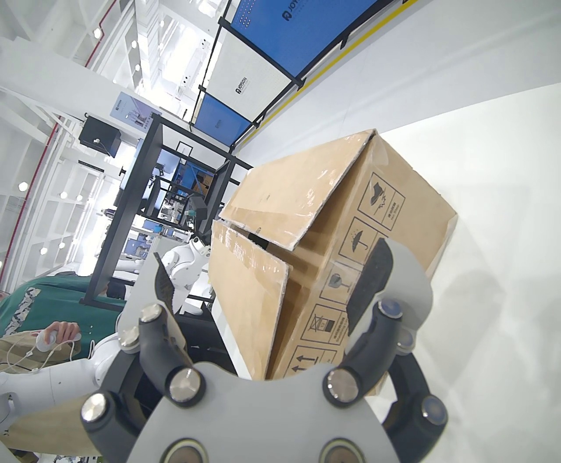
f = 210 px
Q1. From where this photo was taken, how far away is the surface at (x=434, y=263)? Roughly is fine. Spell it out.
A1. Twenty-four centimetres

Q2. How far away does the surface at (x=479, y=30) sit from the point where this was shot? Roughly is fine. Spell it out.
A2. Ninety-two centimetres

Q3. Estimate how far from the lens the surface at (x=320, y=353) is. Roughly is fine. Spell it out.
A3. Nineteen centimetres

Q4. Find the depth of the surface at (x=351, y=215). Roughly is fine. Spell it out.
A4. Seventeen centimetres

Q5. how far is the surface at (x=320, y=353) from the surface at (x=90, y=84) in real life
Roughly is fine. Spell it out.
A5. Four hundred one centimetres

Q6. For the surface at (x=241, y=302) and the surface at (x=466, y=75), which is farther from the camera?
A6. The surface at (x=466, y=75)

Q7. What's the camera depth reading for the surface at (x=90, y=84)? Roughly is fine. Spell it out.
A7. Two hundred fifty-four centimetres

